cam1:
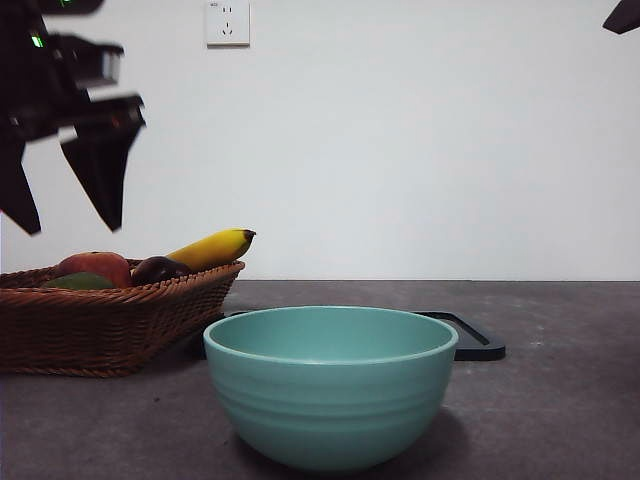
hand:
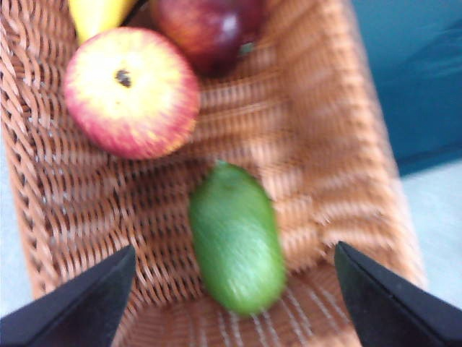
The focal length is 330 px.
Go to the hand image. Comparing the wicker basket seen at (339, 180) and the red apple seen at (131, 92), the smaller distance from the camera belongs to the red apple.
